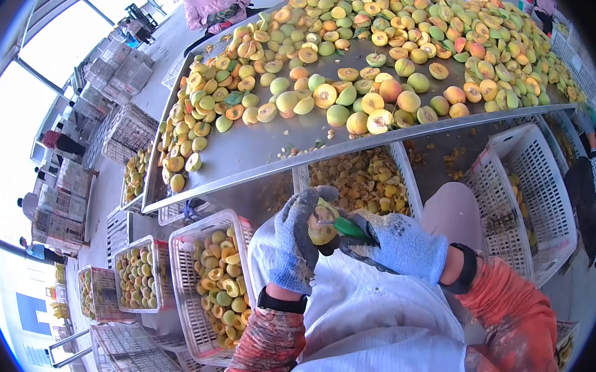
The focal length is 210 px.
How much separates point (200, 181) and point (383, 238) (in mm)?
592

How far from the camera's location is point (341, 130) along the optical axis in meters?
0.525

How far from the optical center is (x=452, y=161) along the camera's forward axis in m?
0.772

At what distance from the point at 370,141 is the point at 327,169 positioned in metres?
0.364

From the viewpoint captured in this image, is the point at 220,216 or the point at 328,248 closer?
the point at 328,248

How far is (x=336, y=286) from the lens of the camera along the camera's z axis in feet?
1.357

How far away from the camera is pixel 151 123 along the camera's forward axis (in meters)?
1.332

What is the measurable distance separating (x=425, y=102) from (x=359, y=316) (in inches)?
21.16

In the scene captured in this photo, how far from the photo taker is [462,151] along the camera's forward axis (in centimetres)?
78.9

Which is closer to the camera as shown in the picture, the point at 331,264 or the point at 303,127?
the point at 331,264

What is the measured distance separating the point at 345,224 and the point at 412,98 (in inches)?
14.92

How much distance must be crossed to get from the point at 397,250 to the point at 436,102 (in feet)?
1.489

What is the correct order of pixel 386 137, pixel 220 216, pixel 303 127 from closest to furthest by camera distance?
1. pixel 386 137
2. pixel 303 127
3. pixel 220 216

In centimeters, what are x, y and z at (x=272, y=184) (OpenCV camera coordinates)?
(-12.4, -0.6, 101.4)

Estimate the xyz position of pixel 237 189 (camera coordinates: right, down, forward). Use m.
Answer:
(-0.278, 0.015, 0.959)

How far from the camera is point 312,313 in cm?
37.8

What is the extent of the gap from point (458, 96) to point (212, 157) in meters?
0.769

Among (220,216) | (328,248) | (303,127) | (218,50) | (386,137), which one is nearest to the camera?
(328,248)

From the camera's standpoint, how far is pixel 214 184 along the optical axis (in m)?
0.534

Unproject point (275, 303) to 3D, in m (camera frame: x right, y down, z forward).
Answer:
(-0.029, 0.152, 0.243)

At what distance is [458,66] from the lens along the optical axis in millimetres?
480

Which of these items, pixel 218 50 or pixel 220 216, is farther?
pixel 218 50

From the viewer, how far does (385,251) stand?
0.709 ft
